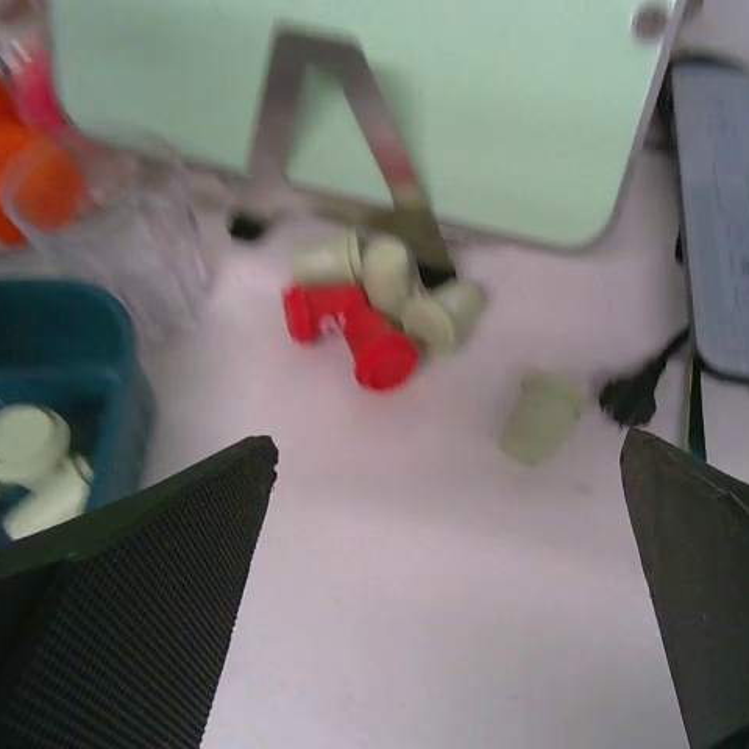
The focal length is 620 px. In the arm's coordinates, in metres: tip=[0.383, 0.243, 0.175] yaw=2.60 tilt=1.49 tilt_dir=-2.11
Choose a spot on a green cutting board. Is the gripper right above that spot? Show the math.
Green cutting board: pixel (517, 97)
Going straight down, the gripper lands at: (429, 621)
Gap right in the picture ~ 0.042 m
Gap up in the picture ~ 0.232 m
Picture right, in the arm's axes = (cos(yaw), sin(yaw)) = (cos(2.60), sin(2.60)) = (-0.857, 0.516)
Picture up, in the arm's axes = (-sin(yaw), cos(yaw)) = (-0.516, -0.857)
Move = gap right * picture right + gap up * picture up = 0.042 * (-0.857, 0.516) + 0.232 * (-0.516, -0.857) = (-0.156, -0.177) m
Goal = tip + move = (0.383, 0.243) + (-0.156, -0.177) = (0.227, 0.066) m
Length of the move = sqrt((-0.156)**2 + (-0.177)**2) = 0.236 m
Lined up (within 0.02 m)? 0.236 >= 0.02, so no
